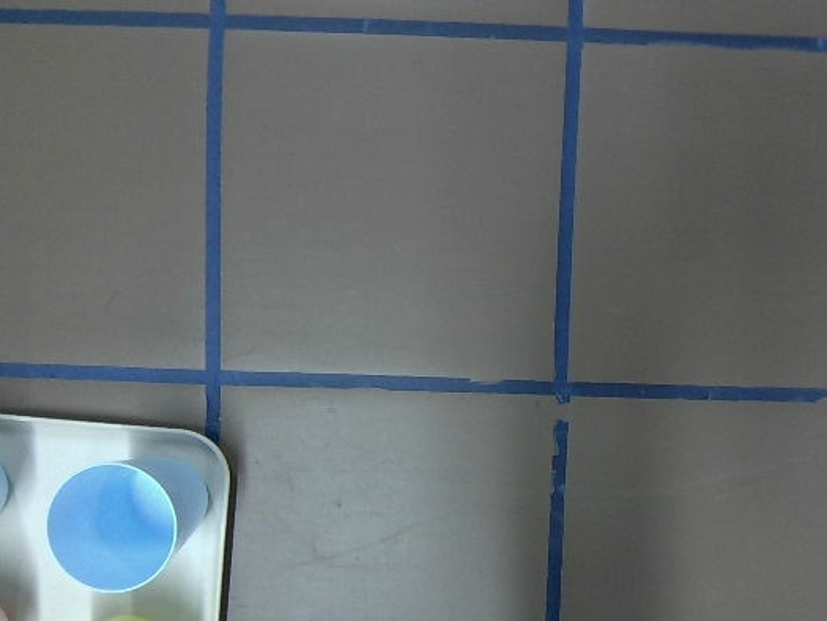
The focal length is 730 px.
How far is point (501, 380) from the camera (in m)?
0.502
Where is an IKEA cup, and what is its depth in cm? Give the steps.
Pixel: (122, 519)
Opposite edges: (73, 476), (173, 553)
Apparent span = sqrt((173 - 73)**2 + (553 - 476)**2) = 126 px
Real span ~ 7.7 cm
Distance = focal length * real span / apparent span = 730 * 7.7 / 126 = 44.6 cm
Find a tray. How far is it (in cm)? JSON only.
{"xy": [7, 563], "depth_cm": 50.6}
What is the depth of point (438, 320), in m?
0.499
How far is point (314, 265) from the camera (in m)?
0.496
